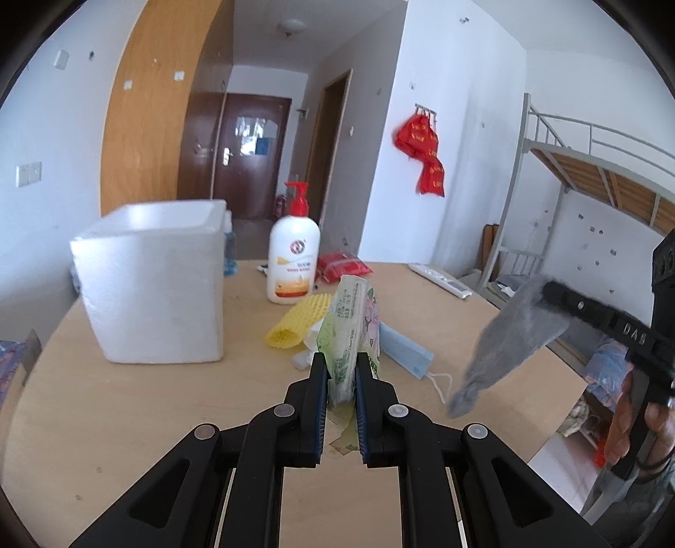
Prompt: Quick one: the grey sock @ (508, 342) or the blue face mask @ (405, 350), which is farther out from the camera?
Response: The blue face mask

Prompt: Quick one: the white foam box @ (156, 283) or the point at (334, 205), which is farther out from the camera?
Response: The point at (334, 205)

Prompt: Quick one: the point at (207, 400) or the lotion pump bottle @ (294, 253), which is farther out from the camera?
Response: The lotion pump bottle @ (294, 253)

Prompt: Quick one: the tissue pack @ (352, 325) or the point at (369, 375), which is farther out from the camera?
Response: The tissue pack @ (352, 325)

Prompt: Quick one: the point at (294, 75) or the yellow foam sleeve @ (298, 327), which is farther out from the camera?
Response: The point at (294, 75)

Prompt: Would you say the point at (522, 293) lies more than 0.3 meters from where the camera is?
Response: No

